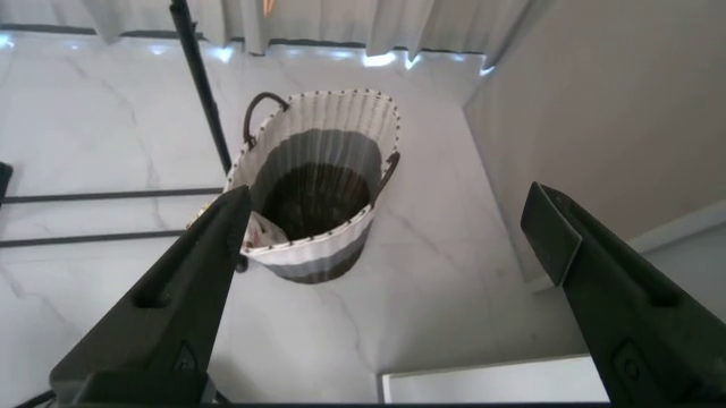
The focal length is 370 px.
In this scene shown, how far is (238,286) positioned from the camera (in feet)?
3.60

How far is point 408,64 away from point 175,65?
37.31 inches

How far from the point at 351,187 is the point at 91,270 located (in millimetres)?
797

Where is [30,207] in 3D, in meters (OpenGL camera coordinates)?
(-0.997, -0.007, -1.097)

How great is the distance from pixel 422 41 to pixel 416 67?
111 millimetres

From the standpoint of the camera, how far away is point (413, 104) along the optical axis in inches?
59.19

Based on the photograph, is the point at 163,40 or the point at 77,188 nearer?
the point at 77,188

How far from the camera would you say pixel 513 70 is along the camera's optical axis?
129.4 cm

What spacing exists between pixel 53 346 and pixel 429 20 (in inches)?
65.11

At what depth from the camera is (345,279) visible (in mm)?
1161

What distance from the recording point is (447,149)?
4.723 ft

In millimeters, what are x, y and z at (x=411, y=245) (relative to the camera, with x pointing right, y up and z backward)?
(171, -135, -1248)

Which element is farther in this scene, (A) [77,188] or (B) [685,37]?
(A) [77,188]

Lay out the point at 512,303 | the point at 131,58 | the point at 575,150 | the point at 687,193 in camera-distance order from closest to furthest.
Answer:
the point at 687,193
the point at 575,150
the point at 512,303
the point at 131,58

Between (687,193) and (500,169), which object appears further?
(500,169)

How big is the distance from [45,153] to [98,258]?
42.5cm

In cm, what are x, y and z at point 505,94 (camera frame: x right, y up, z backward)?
(52.9, 40.6, -133.9)

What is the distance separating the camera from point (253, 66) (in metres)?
1.46

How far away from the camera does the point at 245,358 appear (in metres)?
1.02

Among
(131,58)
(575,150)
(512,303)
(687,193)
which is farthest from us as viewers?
(131,58)

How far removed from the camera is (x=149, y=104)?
1.32 meters

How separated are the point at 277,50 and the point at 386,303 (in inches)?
43.19

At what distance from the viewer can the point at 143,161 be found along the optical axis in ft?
4.01
